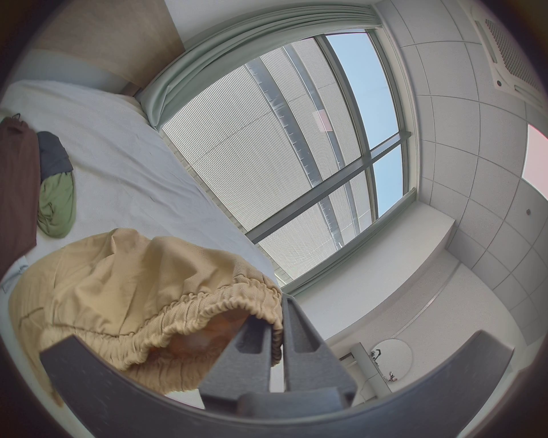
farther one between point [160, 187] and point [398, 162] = point [398, 162]
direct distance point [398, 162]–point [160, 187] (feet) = 9.2
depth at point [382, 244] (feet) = 6.0
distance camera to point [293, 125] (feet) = 3.9
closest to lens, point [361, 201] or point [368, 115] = point [368, 115]
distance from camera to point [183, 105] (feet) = 2.5
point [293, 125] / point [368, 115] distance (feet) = 3.3
